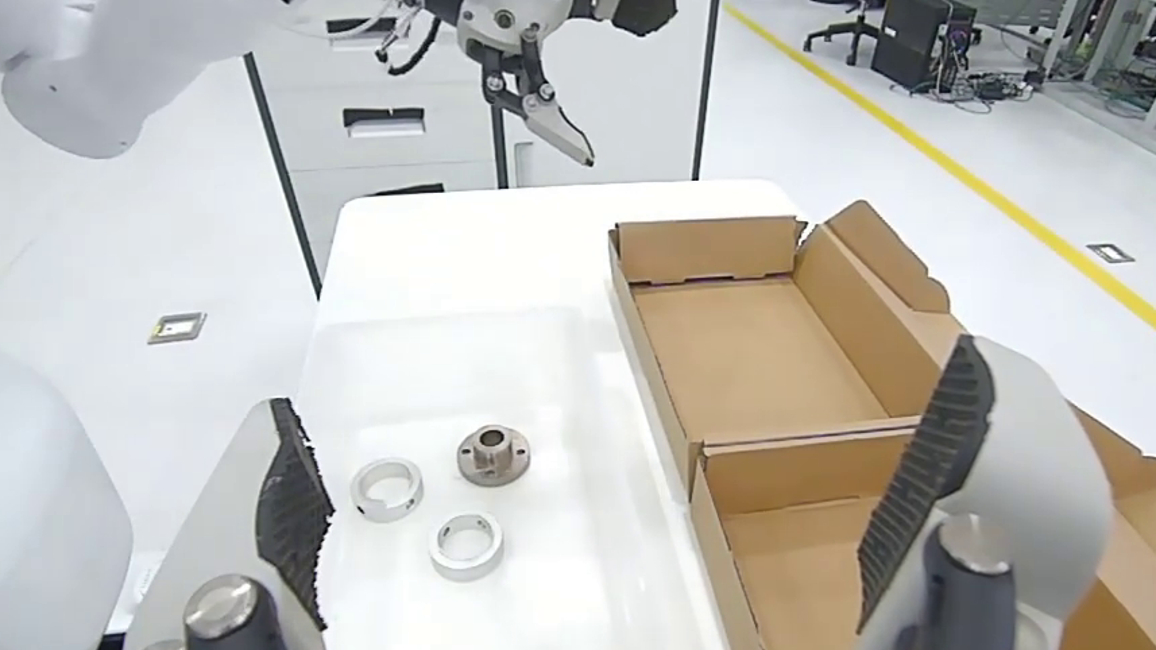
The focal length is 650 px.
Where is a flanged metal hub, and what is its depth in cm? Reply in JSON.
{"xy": [491, 456], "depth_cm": 48.7}
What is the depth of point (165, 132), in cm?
257.1
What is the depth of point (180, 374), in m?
1.50
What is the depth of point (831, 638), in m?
0.41
